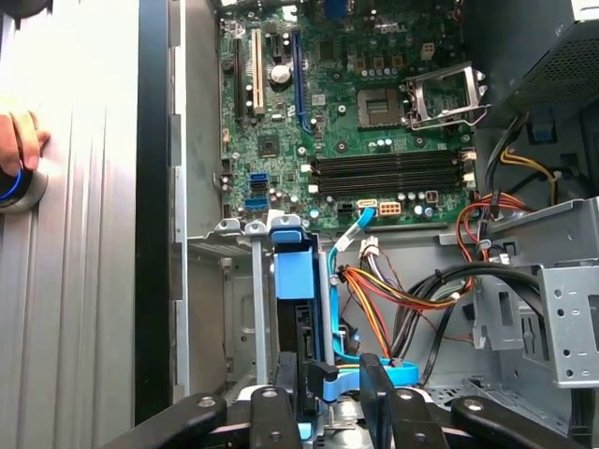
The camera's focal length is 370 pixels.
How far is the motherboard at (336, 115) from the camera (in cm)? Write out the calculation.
Physical span ≈ 24.2 cm
Opposite edges: (221, 115), (472, 115)
Apparent span = 472 - 221 = 251 px
Depth = focal length * physical span / apparent span = 370 * 24.2 / 251 = 35.7 cm
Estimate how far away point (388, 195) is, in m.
0.351
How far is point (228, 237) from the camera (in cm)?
23.8
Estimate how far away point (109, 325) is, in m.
0.374
